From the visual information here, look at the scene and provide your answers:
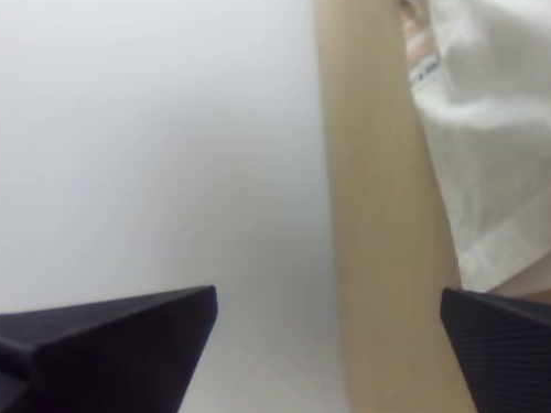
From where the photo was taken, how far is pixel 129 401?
6.6cm

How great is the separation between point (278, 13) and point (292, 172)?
0.34 m

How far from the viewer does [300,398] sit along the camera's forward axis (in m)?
0.62

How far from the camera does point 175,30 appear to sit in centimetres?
66.9

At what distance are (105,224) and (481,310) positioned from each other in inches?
24.61

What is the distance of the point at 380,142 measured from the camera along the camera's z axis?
39.4 centimetres

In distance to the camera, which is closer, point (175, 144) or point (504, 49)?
point (504, 49)

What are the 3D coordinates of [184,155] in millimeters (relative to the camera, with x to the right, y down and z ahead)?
(-159, -86, 643)

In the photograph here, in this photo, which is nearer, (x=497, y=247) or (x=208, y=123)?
(x=497, y=247)

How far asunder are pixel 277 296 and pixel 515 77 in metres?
0.55

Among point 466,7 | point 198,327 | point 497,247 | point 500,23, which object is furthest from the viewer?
point 497,247

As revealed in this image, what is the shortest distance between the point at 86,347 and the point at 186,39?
0.72m

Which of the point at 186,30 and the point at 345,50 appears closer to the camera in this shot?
the point at 345,50

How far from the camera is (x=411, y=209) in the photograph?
1.116 feet

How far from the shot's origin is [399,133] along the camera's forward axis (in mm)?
354

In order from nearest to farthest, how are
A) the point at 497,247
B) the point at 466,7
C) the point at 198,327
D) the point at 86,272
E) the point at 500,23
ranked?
the point at 198,327, the point at 500,23, the point at 466,7, the point at 497,247, the point at 86,272

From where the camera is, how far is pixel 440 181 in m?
0.26

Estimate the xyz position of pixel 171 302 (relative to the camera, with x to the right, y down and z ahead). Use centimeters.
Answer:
(-2.5, 2.2, 8.5)

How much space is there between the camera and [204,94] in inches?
26.12

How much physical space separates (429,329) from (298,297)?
1.139 feet

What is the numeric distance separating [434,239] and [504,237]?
0.09 metres

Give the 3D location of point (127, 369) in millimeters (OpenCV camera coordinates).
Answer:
(-30, 32, 66)

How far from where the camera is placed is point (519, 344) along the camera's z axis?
0.203 feet
